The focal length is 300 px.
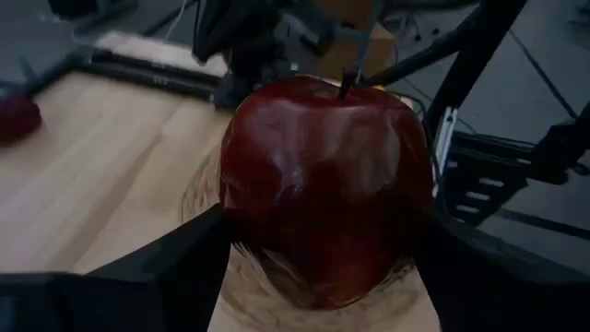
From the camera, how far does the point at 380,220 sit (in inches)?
3.36

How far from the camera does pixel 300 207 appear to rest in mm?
81

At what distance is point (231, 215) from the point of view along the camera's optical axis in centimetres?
9.5

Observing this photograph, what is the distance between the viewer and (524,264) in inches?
2.52

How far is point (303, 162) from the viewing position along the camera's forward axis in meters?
0.079

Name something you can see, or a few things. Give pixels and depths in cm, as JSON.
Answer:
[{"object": "apple", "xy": [324, 188], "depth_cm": 7.9}]

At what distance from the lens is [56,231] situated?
1.246 feet

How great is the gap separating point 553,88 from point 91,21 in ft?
13.756

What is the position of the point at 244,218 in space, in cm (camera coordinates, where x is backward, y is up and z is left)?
(-9.0, -1.5, 1.6)

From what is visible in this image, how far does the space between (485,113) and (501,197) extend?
2125mm

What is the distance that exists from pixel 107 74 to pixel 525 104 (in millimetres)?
3075

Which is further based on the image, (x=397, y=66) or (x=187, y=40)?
(x=187, y=40)

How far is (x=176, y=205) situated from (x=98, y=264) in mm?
117

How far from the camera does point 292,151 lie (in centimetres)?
8.0

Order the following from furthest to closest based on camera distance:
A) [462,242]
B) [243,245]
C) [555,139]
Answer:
[555,139] > [243,245] > [462,242]

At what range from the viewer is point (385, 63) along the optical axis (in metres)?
2.385

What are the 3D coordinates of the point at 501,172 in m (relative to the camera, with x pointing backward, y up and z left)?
(-0.572, -0.008, -0.396)

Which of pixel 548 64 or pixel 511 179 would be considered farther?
pixel 548 64
